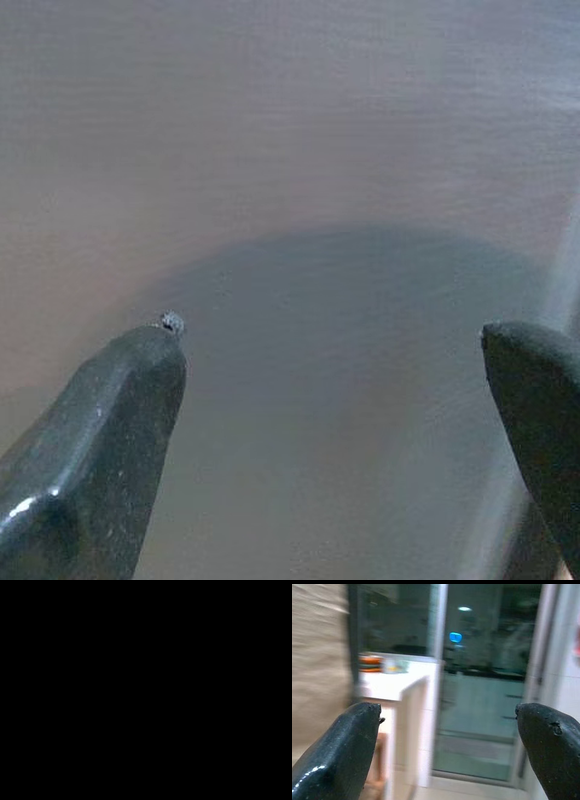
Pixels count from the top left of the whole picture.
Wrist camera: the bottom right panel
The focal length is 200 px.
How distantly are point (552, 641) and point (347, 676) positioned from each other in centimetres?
103.7

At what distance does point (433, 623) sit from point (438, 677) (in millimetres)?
296

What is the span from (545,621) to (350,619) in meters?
1.009

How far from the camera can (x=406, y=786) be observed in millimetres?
954

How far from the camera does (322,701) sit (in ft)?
1.182

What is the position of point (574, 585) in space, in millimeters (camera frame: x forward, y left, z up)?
(919, -636, 489)

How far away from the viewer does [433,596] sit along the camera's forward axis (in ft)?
3.488

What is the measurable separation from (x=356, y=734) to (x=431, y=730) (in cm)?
107.5

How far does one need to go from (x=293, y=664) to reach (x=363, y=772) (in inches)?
11.52

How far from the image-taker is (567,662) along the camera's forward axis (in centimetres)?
96.3

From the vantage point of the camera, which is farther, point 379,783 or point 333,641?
point 379,783

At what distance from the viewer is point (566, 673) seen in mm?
973

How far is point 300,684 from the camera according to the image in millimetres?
308

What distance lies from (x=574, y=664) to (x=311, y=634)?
107.2cm

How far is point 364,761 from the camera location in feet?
0.257

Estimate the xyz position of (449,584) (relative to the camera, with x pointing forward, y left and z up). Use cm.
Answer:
(112.2, -7.9, 61.0)

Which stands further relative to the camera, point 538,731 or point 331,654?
point 331,654

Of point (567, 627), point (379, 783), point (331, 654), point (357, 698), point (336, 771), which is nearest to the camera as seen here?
point (336, 771)

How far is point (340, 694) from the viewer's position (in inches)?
16.17

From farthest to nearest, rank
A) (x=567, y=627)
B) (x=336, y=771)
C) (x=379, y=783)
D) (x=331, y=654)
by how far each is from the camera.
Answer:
(x=567, y=627) → (x=379, y=783) → (x=331, y=654) → (x=336, y=771)

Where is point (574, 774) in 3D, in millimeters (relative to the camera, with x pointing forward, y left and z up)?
(64, -44, -26)

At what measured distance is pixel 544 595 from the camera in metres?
1.025

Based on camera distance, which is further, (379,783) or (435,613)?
(435,613)
